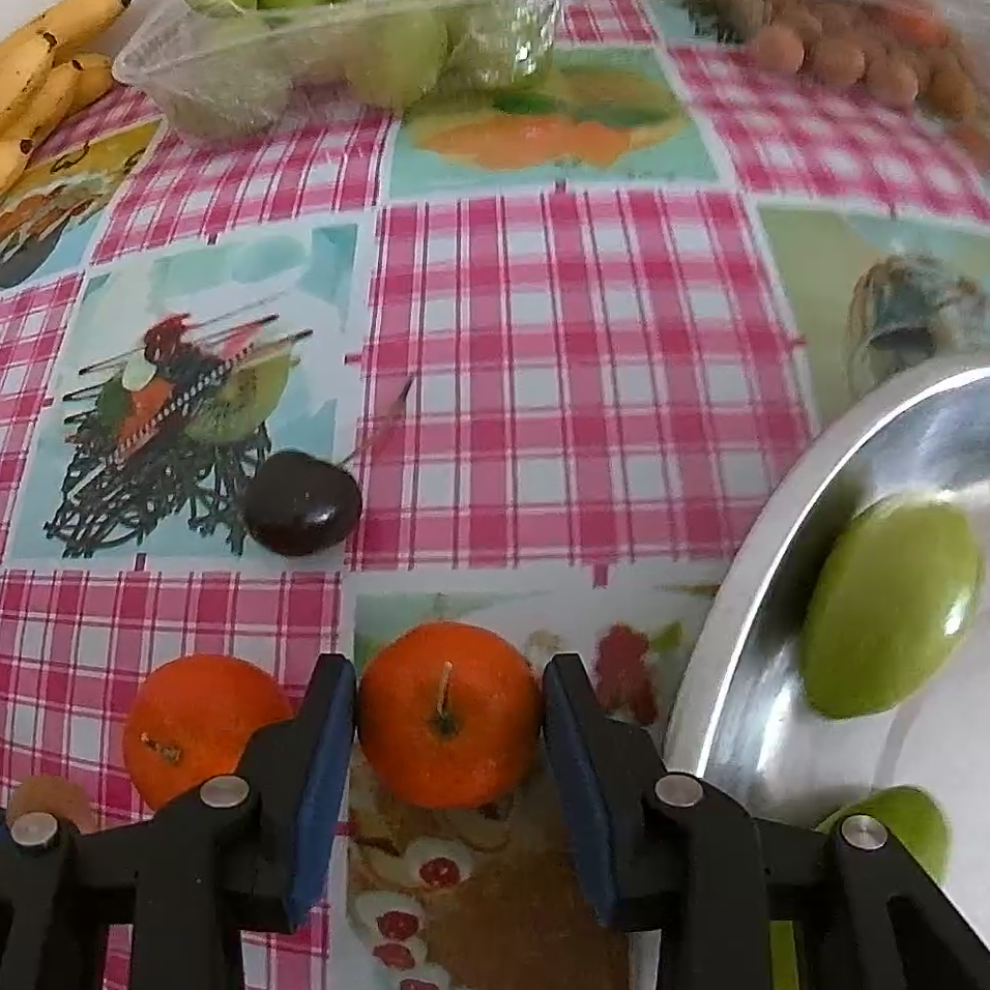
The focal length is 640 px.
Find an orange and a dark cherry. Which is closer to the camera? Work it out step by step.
Orange: at (448, 730), depth ≈ 11.3 cm
Dark cherry: at (303, 503), depth ≈ 14.5 cm
Depths: 11.3 < 14.5
Closer: orange
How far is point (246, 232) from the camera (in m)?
0.21
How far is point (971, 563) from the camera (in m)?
0.10
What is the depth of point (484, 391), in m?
0.17
